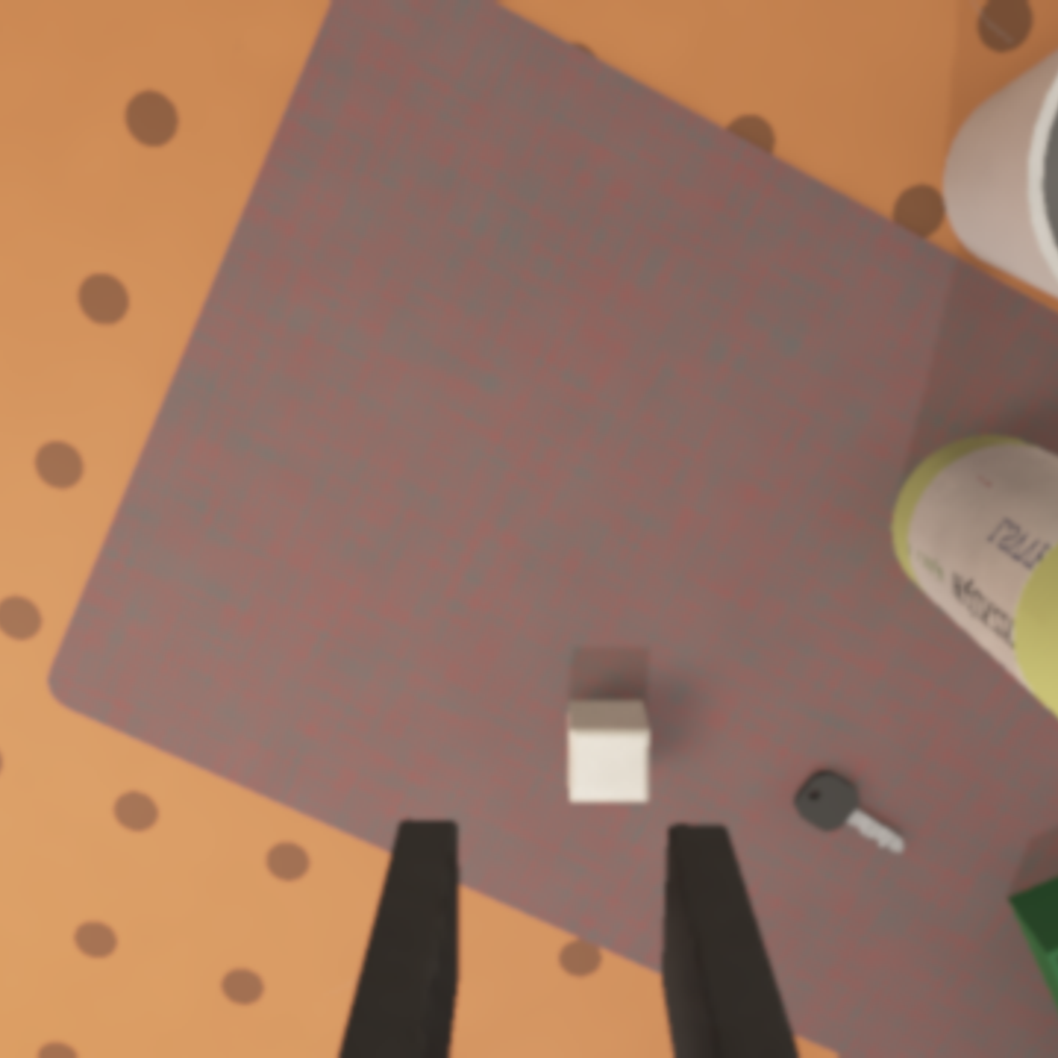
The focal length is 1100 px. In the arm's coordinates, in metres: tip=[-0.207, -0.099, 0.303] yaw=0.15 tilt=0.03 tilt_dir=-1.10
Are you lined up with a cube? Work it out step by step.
Cube: at (606, 750)
Going straight down, the gripper lands at: (546, 502)
Gap right in the image ≈ 0.020 m
Gap up in the image ≈ -0.071 m
Image right, in the arm's axes = (cos(yaw), sin(yaw)) = (cos(0.15), sin(0.15)) = (0.989, 0.149)
Image up, in the arm's axes = (-sin(yaw), cos(yaw)) = (-0.149, 0.989)
Move = gap right × image right + gap up × image up = 0.020 × (0.989, 0.149) + (-0.071) × (-0.149, 0.989) = (0.030, -0.067) m
Goal = tip + move = (-0.207, -0.099) + (0.030, -0.067) = (-0.177, -0.166) m
Length of the move = √(0.030² + (-0.067)²) = 0.073 m
Lined up (within 0.02 m)? 0.073 ≥ 0.02, so no
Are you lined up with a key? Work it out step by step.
Key: at (839, 809)
Going straight down, the gripper lands at: (546, 502)
Gap right in the image ≈ 0.097 m
Gap up in the image ≈ -0.101 m
Image right, in the arm's axes = (cos(yaw), sin(yaw)) = (cos(0.15), sin(0.15)) = (0.989, 0.149)
Image up, in the arm's axes = (-sin(yaw), cos(yaw)) = (-0.149, 0.989)
Move = gap right × image right + gap up × image up = 0.097 × (0.989, 0.149) + (-0.101) × (-0.149, 0.989) = (0.111, -0.085) m
Goal = tip + move = (-0.207, -0.099) + (0.111, -0.085) = (-0.096, -0.184) m
Length of the move = √(0.111² + (-0.085)²) = 0.140 m
Lined up (within 0.02 m)? 0.140 ≥ 0.02, so no
